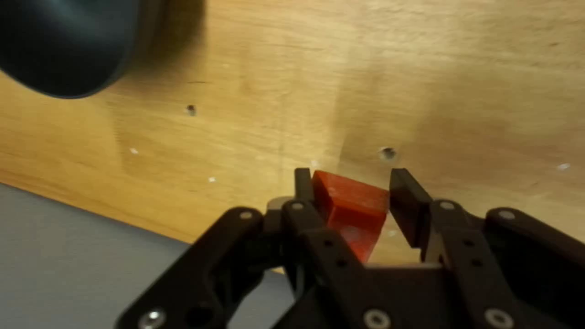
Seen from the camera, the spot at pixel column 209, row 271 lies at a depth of 0.090 m.
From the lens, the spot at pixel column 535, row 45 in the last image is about 0.181 m away.
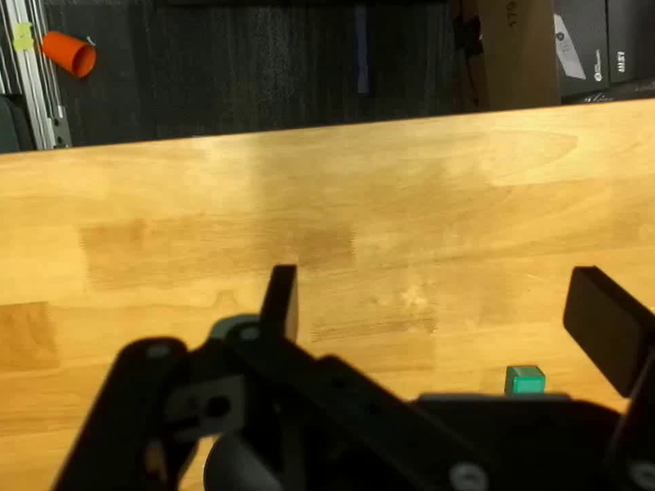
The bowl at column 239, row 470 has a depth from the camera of 0.540 m.
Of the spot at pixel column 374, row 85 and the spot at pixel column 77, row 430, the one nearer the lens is the spot at pixel column 77, row 430.
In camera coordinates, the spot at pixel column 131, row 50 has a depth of 1.430 m.
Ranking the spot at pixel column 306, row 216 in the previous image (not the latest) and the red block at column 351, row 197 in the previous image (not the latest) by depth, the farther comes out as the red block at column 351, row 197 in the previous image (not the latest).
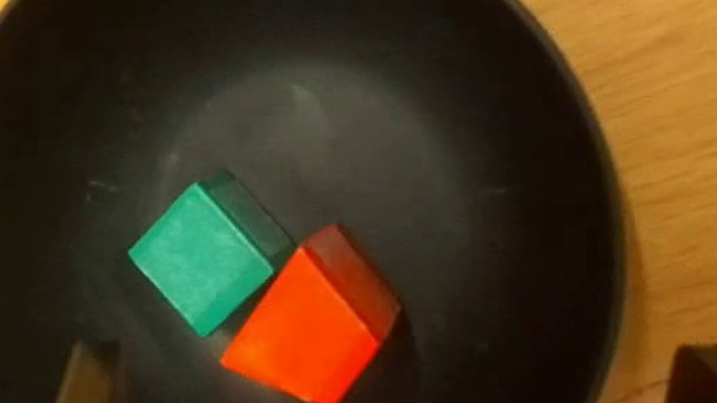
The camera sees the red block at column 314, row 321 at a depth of 0.256 m.
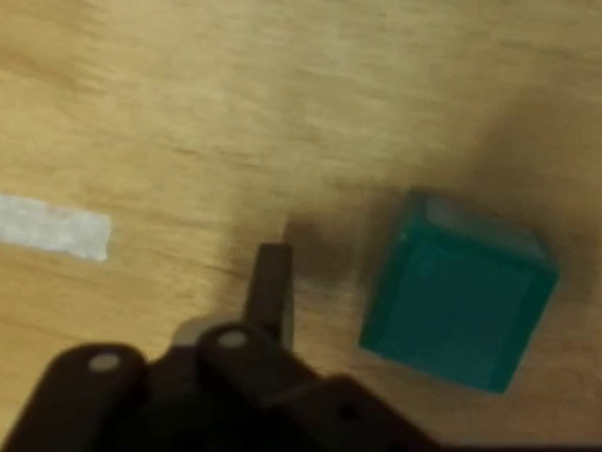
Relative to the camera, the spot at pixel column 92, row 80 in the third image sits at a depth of 0.274 m.
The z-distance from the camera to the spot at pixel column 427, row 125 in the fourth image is 0.165 m.
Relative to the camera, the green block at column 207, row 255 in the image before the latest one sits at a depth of 0.269 m.
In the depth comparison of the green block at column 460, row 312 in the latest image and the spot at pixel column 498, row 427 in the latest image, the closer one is the green block at column 460, row 312 in the latest image.
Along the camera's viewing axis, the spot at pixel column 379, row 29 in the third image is 0.273 m out.
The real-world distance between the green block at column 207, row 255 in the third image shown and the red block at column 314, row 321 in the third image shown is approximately 0.036 m.
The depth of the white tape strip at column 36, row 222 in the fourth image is 0.190 m.
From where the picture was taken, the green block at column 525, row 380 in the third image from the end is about 0.526 m away.
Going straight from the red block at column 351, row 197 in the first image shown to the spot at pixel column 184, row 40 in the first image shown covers 0.180 m.
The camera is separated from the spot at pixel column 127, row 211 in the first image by 0.362 m.
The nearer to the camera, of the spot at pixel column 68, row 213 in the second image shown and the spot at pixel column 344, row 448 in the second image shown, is the spot at pixel column 344, row 448 in the second image shown.
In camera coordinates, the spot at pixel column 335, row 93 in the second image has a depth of 1.450 m.
